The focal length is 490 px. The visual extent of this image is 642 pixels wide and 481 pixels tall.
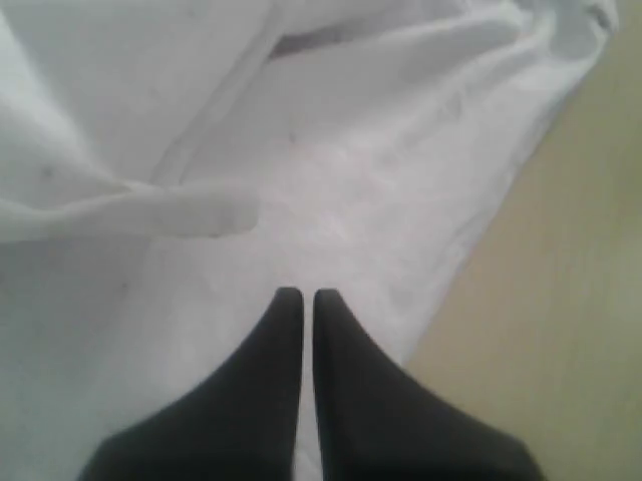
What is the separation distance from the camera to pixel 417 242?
0.251 metres

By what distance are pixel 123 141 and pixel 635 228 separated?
0.992 feet

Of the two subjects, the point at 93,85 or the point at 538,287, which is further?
the point at 538,287

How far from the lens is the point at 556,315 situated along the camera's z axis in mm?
271

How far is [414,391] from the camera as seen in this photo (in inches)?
3.07

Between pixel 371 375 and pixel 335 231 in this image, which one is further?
pixel 335 231

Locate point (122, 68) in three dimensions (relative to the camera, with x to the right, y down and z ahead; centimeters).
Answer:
(-8.5, -6.5, 21.6)

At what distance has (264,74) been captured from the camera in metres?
0.242

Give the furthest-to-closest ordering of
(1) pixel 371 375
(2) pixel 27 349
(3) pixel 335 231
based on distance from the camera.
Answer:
(3) pixel 335 231
(2) pixel 27 349
(1) pixel 371 375

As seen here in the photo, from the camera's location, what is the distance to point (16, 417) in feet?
0.559

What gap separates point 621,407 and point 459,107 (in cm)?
18.6

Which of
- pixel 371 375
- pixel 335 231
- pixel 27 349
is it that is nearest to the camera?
pixel 371 375

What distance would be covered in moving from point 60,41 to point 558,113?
282mm

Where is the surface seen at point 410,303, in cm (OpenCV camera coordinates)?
(4.5, 4.1, 24.0)

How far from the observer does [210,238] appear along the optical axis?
0.690ft

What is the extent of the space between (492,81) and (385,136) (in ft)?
0.296

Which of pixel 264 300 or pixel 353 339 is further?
pixel 264 300

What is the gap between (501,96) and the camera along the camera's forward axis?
30.1cm

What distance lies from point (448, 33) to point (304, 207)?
0.152m

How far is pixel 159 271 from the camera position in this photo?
0.200 metres

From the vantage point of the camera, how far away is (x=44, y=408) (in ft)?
0.570

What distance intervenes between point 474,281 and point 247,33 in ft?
0.559

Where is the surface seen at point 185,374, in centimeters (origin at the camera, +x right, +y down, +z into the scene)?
(-5.2, 6.1, 19.3)
